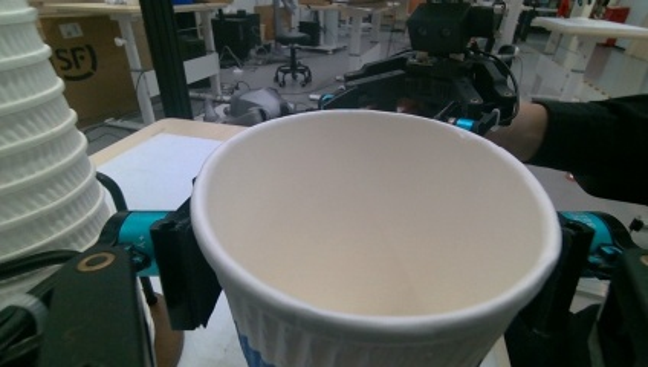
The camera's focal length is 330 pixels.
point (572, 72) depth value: 243.7 centimeters.
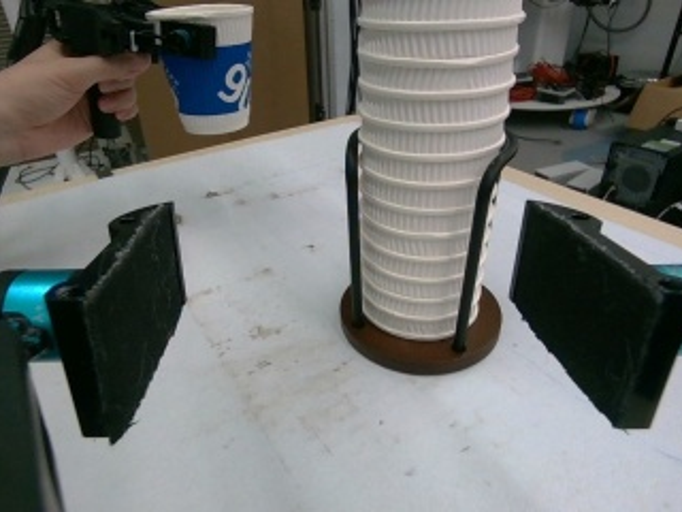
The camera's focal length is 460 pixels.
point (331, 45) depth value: 205.9 centimeters.
